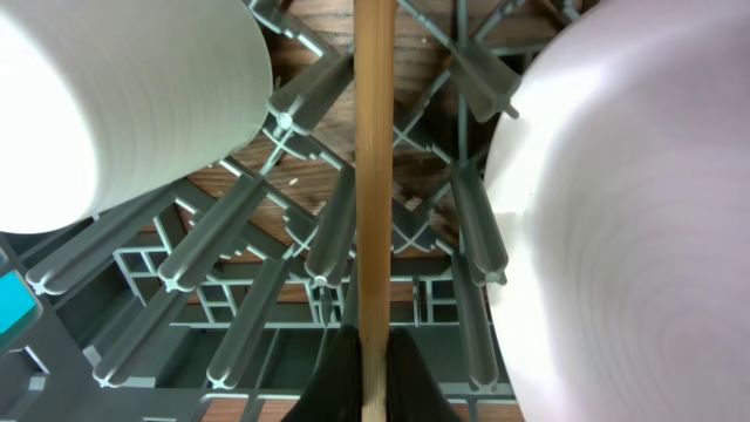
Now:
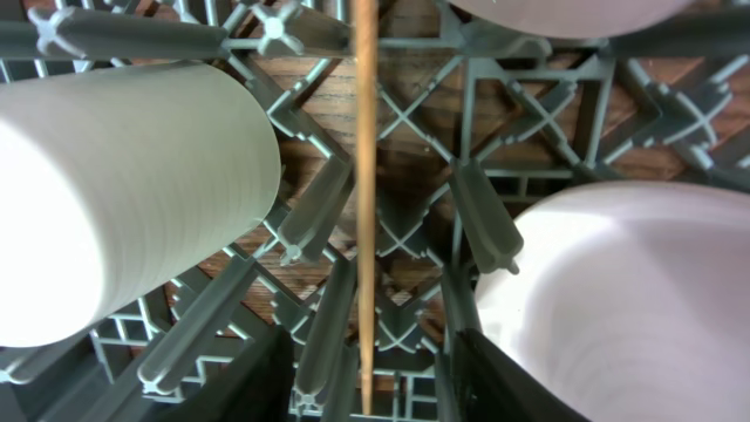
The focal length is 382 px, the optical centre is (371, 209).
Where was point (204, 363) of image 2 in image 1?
[229, 287]
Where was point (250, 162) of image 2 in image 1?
[236, 54]
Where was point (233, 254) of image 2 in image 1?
[240, 174]
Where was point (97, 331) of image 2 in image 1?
[126, 265]
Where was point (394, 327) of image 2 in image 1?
[407, 229]
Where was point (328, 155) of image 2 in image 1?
[321, 53]
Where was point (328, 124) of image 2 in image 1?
[318, 25]
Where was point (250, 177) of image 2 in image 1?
[238, 71]
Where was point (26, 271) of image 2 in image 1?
[19, 148]
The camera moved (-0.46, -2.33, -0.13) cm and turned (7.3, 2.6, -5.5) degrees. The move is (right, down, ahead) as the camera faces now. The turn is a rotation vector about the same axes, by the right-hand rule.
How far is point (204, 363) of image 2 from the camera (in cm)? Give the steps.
In image 1: (229, 287)
Lens distortion: small
Corrected for the turn = (229, 287) rotated by (-7.3, -2.6, 5.5) degrees = (194, 325)
Disparity in y = 325 - 363 = -38 px
Pixels from centre = 325 - 209 = 116 px
Depth = (focal length * move down - pixels from centre * move ahead) / disparity = (382 * (-2.33) - 116 * (-0.13)) / (-38) = (-890.06 - (-15.08)) / (-38) = -874.98 / (-38) = 23.0 cm
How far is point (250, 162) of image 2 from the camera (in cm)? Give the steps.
In image 1: (236, 54)
Lens distortion: small
Corrected for the turn = (236, 54) rotated by (-7.3, -2.6, 5.5) degrees = (236, 94)
Disparity in y = 94 - 162 = -68 px
Pixels from centre = 94 - 209 = -115 px
Depth = (focal length * move down - pixels from centre * move ahead) / disparity = (382 * (-2.33) - (-115) * (-0.13)) / (-68) = (-890.06 - 14.95) / (-68) = -905.01 / (-68) = 13.3 cm
